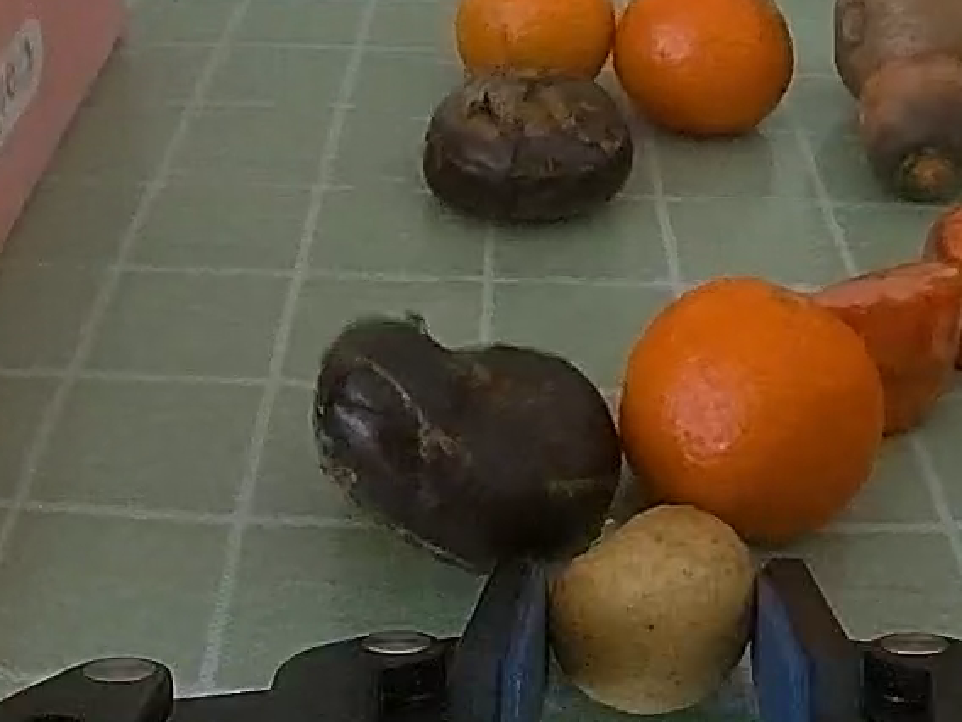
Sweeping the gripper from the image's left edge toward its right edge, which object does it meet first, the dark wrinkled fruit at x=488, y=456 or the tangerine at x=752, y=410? the dark wrinkled fruit
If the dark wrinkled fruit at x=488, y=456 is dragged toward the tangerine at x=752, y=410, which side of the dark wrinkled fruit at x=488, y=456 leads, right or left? right
